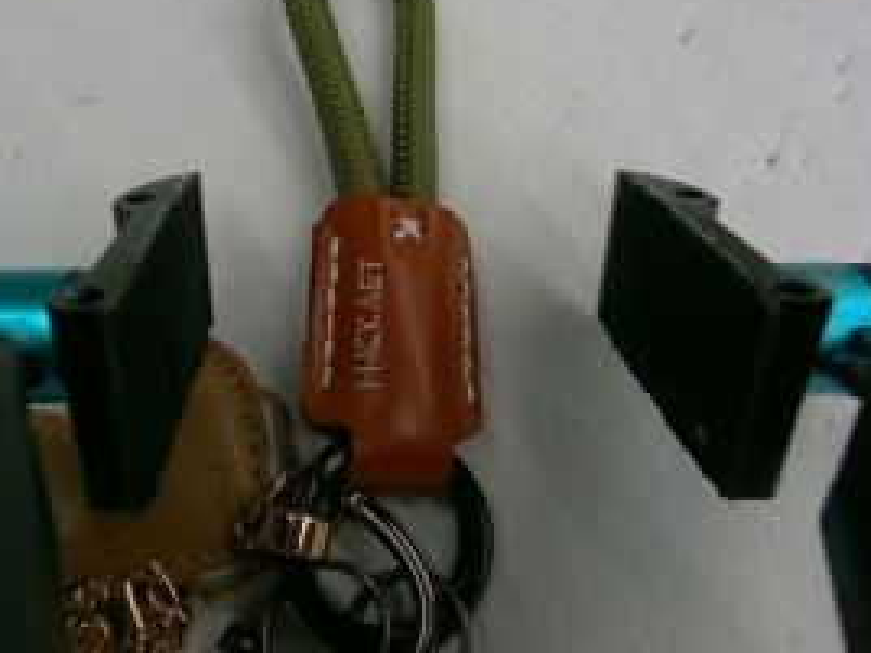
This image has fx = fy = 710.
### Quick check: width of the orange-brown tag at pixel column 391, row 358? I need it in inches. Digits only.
0.9

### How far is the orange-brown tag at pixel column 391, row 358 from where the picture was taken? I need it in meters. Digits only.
0.091

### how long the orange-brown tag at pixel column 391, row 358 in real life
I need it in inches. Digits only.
1.5

